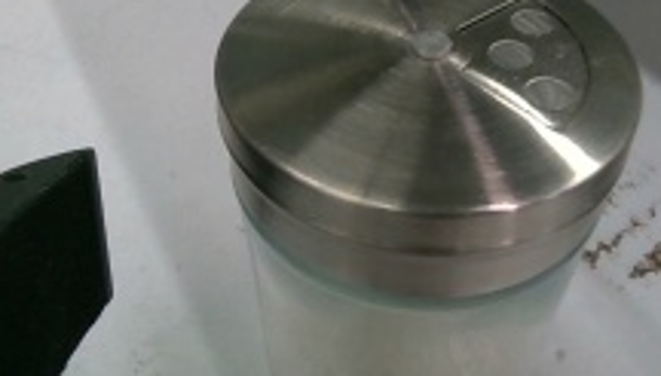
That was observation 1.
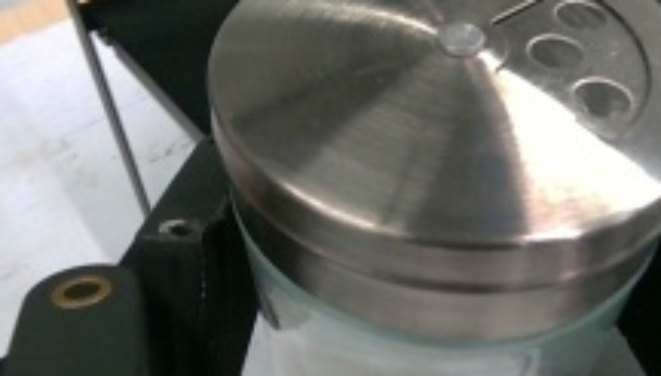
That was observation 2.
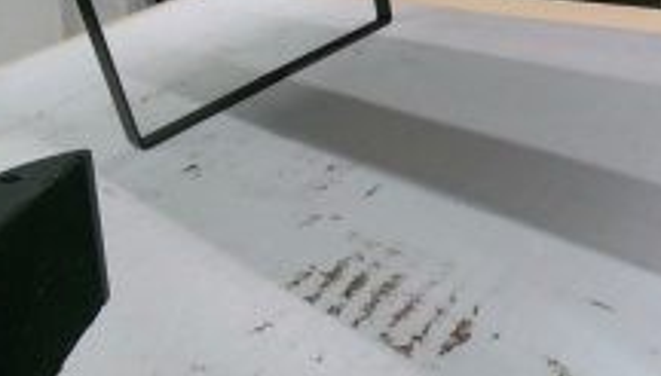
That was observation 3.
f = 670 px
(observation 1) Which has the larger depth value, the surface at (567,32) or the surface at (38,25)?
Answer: The surface at (38,25)
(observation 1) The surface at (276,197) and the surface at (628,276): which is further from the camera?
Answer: The surface at (628,276)
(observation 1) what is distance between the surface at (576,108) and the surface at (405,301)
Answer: Approx. 2.7 centimeters
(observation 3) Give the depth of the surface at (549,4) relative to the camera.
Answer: Approx. 48.1 centimeters
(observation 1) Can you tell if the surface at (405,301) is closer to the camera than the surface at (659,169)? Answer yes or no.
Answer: Yes
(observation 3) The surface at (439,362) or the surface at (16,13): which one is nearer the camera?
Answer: The surface at (439,362)
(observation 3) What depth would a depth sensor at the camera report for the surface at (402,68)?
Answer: Approx. 40.4 centimeters
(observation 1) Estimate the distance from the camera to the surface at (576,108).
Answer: Approx. 6.9 centimeters
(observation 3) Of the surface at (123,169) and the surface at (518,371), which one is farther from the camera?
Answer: The surface at (123,169)
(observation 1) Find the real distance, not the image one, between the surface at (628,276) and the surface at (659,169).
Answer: Approx. 4.4 centimeters
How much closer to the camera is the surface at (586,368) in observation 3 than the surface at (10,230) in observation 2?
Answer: 20.1 centimeters
